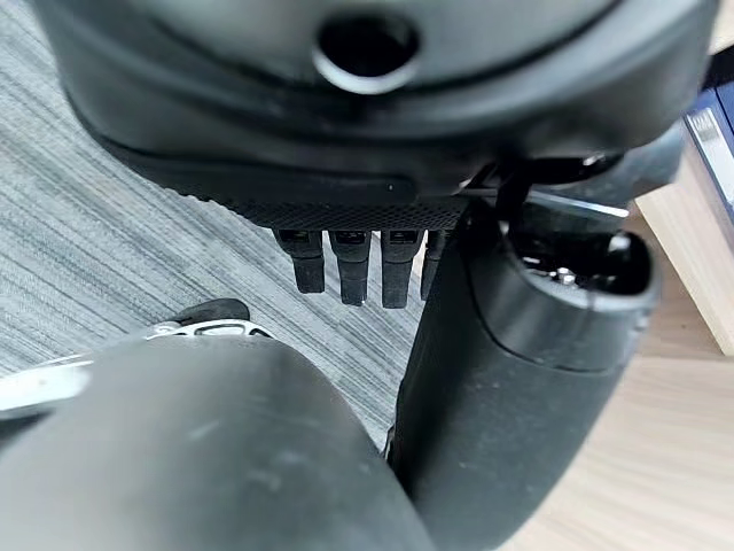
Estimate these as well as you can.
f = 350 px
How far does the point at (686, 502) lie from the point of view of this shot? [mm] Approximately 396 millimetres
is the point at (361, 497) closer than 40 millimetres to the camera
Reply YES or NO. NO
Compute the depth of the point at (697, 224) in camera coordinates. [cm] Approximately 37.6 centimetres
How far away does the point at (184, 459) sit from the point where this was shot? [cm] Approximately 5.4 centimetres
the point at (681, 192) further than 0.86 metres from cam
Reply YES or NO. NO
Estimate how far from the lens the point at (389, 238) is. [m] Approximately 0.131 metres
